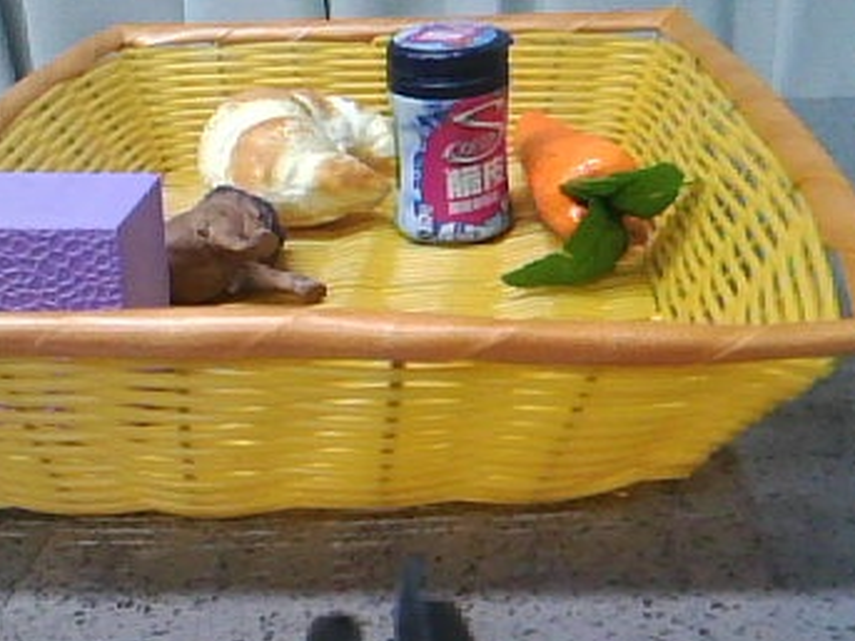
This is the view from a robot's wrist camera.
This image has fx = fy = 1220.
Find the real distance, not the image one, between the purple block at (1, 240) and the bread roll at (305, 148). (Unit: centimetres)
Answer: 20.4 cm.
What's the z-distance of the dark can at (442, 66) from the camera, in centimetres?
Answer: 45.9 cm.
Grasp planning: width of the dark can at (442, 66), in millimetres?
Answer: 43 mm.
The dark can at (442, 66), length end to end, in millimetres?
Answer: 84 mm.
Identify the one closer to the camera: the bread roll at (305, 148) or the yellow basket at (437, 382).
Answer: The yellow basket.
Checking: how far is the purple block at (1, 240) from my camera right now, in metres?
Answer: 0.316 m.
